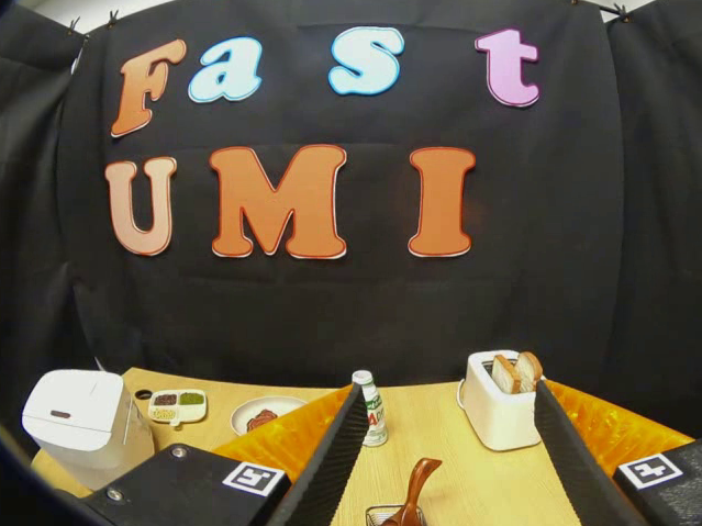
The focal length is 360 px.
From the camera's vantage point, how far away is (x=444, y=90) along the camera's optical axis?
0.77 metres

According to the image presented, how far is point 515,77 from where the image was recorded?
73.4 centimetres

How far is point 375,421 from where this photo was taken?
602 millimetres

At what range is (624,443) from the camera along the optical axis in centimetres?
7.2

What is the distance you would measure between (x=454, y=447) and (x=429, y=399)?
205 mm

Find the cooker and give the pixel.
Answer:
(77, 420)

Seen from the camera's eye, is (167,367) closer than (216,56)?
No

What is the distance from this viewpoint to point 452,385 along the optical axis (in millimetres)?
819

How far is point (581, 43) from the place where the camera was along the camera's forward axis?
680mm

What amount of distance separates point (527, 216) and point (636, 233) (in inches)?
13.04

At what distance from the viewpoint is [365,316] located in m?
0.91

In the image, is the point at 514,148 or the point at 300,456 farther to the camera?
the point at 514,148

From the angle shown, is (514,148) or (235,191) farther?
(235,191)

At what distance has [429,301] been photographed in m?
0.89

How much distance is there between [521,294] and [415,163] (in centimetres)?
48.4

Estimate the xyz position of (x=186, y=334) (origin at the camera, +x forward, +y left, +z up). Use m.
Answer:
(0.986, 0.522, -0.252)

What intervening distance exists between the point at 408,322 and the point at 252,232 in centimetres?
48.3

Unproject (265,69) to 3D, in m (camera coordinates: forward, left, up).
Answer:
(0.797, 0.268, 0.566)
